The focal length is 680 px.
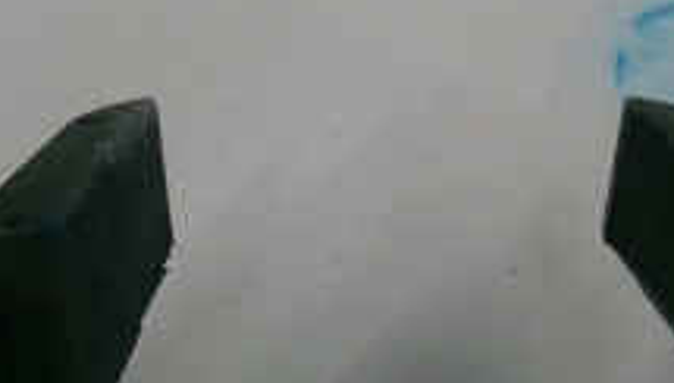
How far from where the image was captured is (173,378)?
13.5 centimetres

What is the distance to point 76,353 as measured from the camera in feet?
0.238

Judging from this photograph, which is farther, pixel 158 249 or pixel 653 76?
pixel 653 76

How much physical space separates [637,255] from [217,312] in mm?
83

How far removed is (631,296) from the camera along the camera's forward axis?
129 mm

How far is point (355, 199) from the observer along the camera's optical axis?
0.151m

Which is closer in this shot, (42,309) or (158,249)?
(42,309)

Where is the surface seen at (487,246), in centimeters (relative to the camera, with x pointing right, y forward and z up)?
(3.1, 14.0, -1.1)

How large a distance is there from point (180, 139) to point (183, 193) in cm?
1.6

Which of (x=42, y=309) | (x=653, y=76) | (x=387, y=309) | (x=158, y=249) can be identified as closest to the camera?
(x=42, y=309)

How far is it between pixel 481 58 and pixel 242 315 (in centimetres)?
8.4

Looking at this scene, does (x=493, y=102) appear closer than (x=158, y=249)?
No

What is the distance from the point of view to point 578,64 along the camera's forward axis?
16.1 centimetres

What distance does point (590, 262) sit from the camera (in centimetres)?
13.4

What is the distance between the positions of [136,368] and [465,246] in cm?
7.1

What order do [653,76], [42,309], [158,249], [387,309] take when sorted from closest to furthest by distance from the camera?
[42,309]
[158,249]
[387,309]
[653,76]

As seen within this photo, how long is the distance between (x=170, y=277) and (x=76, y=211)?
7.7 cm

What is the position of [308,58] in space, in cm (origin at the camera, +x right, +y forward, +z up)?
(-0.7, 17.7, 3.4)

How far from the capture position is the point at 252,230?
151mm

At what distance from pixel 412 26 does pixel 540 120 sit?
0.044 meters

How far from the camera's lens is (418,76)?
0.548 feet

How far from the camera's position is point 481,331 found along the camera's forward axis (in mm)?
130

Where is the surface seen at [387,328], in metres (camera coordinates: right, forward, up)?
(0.010, 0.133, -0.027)
